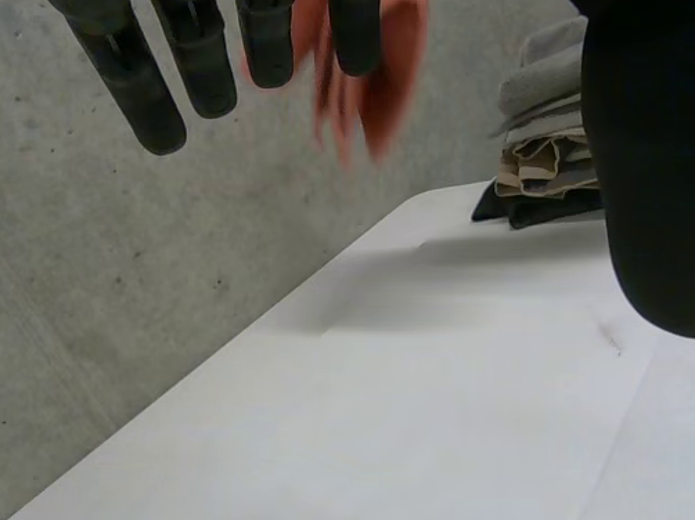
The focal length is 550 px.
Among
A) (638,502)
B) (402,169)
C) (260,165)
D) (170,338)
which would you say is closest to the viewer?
(638,502)

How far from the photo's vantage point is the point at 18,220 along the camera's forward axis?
1.975ft

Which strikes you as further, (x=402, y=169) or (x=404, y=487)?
(x=402, y=169)

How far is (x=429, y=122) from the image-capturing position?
1.08m

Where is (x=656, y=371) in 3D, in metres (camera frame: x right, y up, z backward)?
(0.212, -0.077, -0.364)

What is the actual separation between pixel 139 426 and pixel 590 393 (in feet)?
1.66

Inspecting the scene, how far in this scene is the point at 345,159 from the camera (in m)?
0.93

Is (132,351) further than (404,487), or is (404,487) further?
(132,351)

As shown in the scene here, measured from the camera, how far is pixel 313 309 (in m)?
0.73

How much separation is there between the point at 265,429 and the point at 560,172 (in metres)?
0.42

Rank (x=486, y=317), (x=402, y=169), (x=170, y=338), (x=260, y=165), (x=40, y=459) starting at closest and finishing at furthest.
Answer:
1. (x=486, y=317)
2. (x=40, y=459)
3. (x=170, y=338)
4. (x=260, y=165)
5. (x=402, y=169)

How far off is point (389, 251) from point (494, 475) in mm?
483

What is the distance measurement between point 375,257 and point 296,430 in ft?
1.20

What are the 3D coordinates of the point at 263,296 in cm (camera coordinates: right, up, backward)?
(-12.3, -5.4, -80.9)

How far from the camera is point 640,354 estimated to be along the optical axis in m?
0.39

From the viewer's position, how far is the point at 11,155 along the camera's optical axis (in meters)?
0.60

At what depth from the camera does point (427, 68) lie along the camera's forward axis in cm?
108.3

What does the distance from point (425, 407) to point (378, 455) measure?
0.183 ft

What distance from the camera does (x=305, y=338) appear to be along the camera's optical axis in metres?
0.66

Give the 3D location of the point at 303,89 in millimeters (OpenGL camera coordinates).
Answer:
(-69, 275, -872)

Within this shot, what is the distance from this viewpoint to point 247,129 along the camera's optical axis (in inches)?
31.49

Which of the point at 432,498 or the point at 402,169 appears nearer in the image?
the point at 432,498

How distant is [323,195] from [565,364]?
0.55 metres
